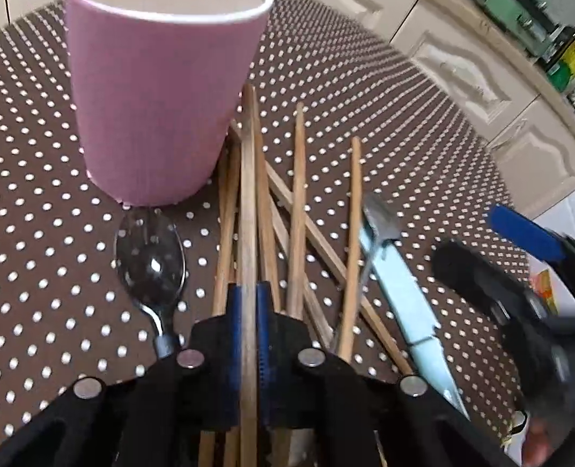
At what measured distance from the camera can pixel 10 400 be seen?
93 millimetres

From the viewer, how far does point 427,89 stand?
1.181 feet

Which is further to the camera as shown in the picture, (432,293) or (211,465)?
(432,293)

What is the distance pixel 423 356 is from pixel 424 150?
19.1cm

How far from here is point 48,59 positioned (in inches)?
6.77

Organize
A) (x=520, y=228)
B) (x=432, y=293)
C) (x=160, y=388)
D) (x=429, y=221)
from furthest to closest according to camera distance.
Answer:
(x=429, y=221) > (x=432, y=293) > (x=520, y=228) > (x=160, y=388)

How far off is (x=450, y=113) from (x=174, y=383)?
0.406 m

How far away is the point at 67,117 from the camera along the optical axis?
16.1cm

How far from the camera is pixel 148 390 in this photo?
0.203 ft

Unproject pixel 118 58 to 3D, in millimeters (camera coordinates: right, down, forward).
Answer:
(-51, -54, 82)

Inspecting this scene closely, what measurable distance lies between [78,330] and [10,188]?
8.7cm

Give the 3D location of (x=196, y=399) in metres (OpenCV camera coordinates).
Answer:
(-0.020, 0.039, 0.068)

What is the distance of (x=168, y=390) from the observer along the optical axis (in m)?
0.063

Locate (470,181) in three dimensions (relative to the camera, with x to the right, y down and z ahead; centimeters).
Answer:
(19.0, -4.9, 30.1)

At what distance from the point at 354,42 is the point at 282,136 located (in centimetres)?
21.8

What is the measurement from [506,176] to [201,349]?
3.505 ft

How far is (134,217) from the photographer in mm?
155

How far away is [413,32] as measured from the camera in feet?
1.959

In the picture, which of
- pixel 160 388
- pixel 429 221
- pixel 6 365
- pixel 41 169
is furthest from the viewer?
pixel 429 221

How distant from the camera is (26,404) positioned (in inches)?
3.77

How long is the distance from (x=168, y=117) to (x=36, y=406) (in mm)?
137

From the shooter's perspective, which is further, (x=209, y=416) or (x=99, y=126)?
(x=99, y=126)

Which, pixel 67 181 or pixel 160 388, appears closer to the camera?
pixel 160 388
